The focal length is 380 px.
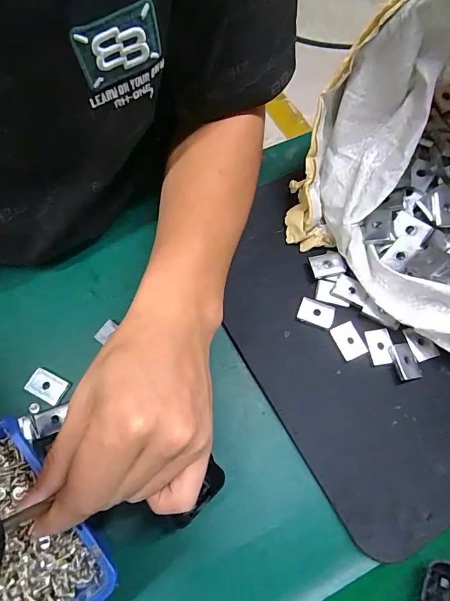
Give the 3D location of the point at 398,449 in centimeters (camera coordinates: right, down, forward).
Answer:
(12.7, 10.9, 27.9)

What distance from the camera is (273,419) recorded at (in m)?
0.29

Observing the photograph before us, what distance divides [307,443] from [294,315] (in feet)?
0.33

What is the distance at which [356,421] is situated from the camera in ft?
0.94

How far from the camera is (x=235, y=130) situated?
0.941 feet

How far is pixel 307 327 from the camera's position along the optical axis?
0.31 m

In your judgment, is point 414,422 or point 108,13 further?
point 414,422

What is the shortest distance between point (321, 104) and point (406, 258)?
0.14m

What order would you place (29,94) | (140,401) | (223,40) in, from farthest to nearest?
(223,40)
(29,94)
(140,401)

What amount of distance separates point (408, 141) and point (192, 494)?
0.890ft

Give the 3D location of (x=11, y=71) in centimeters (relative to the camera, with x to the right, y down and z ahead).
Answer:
(-10.4, -11.1, 18.5)

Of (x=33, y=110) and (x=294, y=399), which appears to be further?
(x=294, y=399)

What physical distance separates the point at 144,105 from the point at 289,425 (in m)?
0.24

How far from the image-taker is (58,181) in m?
0.25

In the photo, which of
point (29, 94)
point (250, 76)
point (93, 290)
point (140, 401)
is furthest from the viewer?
point (93, 290)

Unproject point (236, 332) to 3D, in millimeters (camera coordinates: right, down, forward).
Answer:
(10, 26, 314)

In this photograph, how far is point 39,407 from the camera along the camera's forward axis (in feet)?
0.95

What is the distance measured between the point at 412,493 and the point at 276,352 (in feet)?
0.45

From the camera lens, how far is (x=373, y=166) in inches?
11.53

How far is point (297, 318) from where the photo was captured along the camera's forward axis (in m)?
0.31

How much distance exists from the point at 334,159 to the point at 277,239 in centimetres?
8.1

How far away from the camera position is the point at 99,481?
165mm

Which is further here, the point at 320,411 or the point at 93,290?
the point at 93,290
